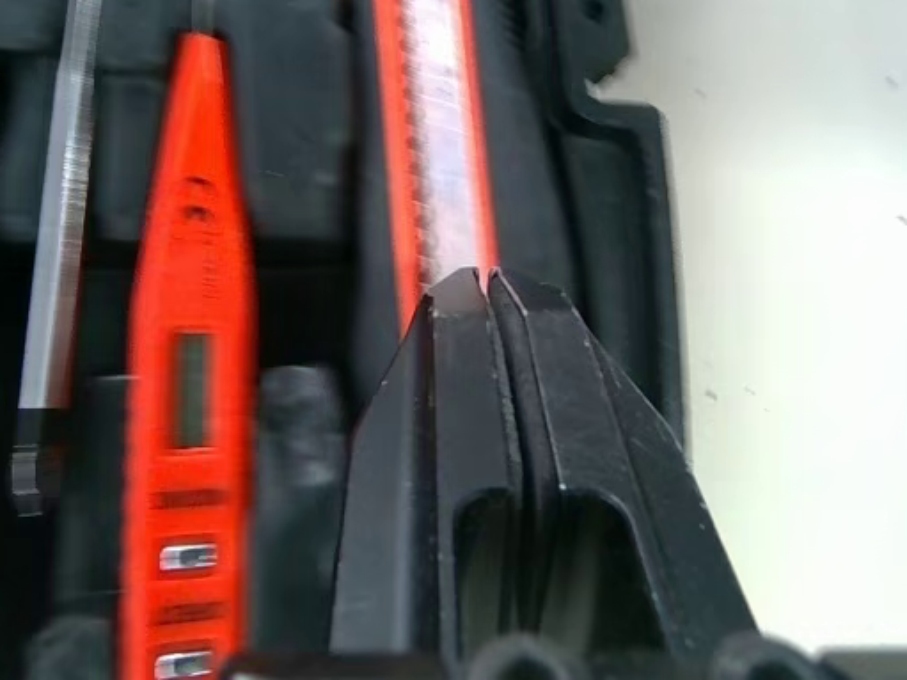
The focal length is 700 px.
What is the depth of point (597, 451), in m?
0.063
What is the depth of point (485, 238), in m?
0.111
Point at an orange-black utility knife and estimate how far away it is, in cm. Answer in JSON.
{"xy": [432, 59], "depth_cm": 11.7}
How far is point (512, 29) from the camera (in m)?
0.121
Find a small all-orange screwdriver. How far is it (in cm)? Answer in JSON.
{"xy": [183, 361], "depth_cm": 10.0}
